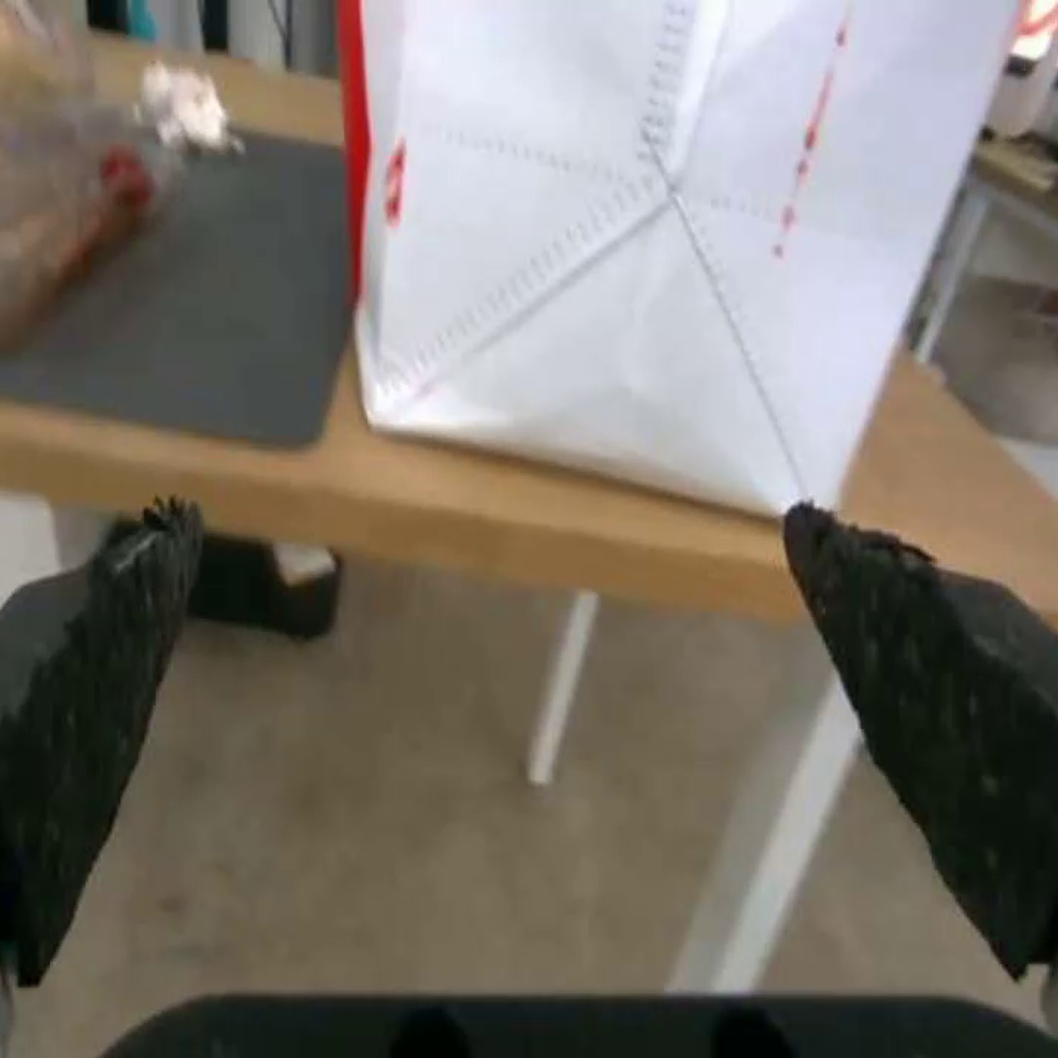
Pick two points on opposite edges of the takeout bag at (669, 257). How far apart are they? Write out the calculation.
True span ≈ 21.6 cm
Edges: (357, 257), (927, 257)
Apparent span = 927 - 357 = 570 px
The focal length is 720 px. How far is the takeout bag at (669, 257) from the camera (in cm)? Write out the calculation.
Distance from the camera = focal length * true span / apparent span = 720 * 21.6 / 570 = 27.3 cm
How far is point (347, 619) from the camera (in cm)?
143.0
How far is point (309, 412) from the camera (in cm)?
31.2
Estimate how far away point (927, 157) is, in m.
0.241
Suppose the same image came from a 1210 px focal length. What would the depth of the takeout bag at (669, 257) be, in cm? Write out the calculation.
Distance from the camera = focal length * true span / apparent span = 1210 * 21.6 / 570 = 45.9 cm
